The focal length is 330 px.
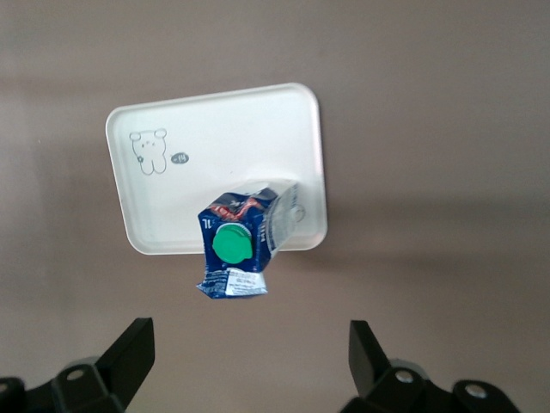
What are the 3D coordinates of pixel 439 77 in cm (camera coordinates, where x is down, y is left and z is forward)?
(-15.3, -19.1, 38.9)

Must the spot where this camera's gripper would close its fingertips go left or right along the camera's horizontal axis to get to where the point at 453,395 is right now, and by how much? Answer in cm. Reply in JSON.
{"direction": "right", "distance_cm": 6.4}

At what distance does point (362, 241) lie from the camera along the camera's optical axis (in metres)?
0.454

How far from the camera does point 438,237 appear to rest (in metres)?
0.432

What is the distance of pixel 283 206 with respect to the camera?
379 millimetres

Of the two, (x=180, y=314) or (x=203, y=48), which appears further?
(x=180, y=314)

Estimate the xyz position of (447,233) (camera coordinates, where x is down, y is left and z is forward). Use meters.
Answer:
(0.033, -0.220, 0.429)

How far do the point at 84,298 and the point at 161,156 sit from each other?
0.303 m

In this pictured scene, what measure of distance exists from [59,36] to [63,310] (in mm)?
452

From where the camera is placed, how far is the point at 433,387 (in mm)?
107

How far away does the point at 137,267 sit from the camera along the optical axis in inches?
21.20

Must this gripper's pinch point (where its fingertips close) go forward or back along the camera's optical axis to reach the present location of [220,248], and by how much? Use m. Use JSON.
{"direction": "forward", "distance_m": 0.142}

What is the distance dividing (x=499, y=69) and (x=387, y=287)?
0.984 ft

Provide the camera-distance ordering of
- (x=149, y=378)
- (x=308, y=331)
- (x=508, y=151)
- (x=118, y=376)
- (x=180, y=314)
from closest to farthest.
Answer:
(x=118, y=376) → (x=508, y=151) → (x=308, y=331) → (x=180, y=314) → (x=149, y=378)

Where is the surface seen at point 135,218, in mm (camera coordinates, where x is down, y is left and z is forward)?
(17, 221, 517)

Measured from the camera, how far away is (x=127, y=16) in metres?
0.447

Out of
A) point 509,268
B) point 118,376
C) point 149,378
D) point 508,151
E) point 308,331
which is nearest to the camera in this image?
point 118,376

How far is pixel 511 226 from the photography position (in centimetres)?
41.1

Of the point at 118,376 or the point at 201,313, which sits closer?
the point at 118,376

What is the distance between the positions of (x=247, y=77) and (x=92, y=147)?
0.868ft

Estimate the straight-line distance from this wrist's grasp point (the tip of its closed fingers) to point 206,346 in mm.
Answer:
432

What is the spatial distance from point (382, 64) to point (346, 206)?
180 mm

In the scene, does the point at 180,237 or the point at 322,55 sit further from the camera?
the point at 180,237

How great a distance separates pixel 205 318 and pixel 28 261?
338mm

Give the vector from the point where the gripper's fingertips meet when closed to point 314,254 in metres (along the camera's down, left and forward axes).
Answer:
(0.006, -0.063, 0.309)

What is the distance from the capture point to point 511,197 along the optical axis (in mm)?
404

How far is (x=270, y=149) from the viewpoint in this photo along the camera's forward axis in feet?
1.475
